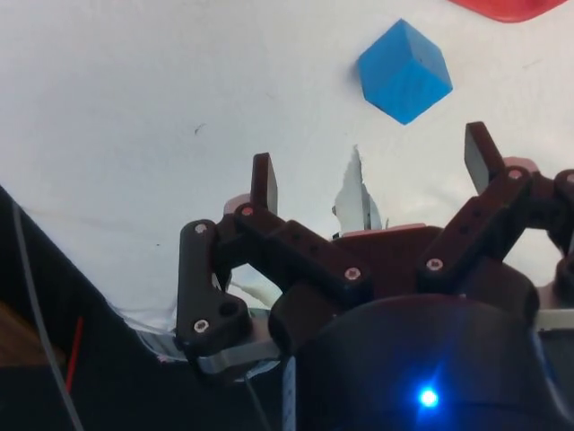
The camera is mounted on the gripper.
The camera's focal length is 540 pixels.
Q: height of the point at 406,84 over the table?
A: 0.052 m
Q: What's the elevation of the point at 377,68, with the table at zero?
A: 0.031 m
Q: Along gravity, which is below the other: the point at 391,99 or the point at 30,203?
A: the point at 30,203
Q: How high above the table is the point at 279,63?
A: 0.000 m
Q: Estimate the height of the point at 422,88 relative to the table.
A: 0.053 m
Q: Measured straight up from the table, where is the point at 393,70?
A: 0.047 m
